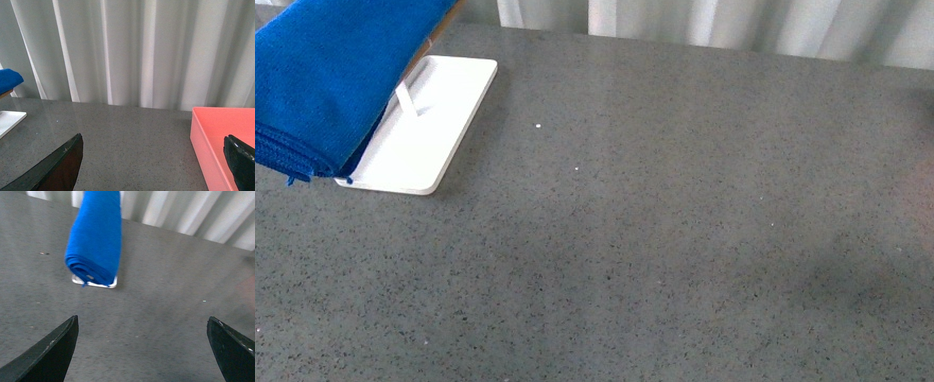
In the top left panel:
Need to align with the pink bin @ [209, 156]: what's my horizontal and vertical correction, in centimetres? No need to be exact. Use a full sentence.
The alignment correction needed for the pink bin @ [209, 156] in the gripper's own frame is 15 cm right and 21 cm down.
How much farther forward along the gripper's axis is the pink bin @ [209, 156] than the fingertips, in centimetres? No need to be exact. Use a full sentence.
To be level with the pink bin @ [209, 156], the gripper must still advance 18 cm.
